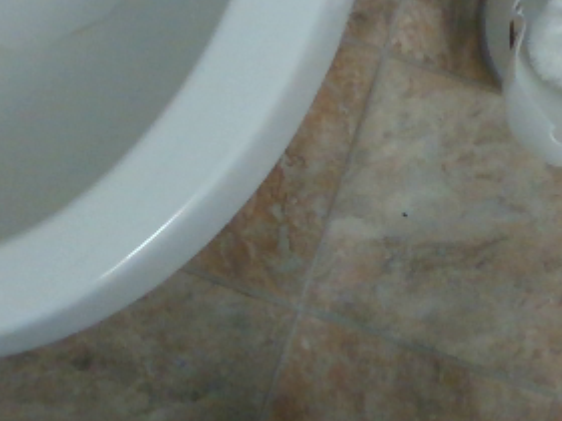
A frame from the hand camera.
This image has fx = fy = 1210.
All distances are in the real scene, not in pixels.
The straight-line distance between the spot at (229, 229) and the spot at (524, 281) is 210 mm.
As the crow flies, the spot at (500, 123) to the spot at (328, 379) is 219 mm.
The range from the camera to the spot at (476, 337) is 868 mm.
In camera coordinates, the spot at (484, 413) has a depth of 869 mm.
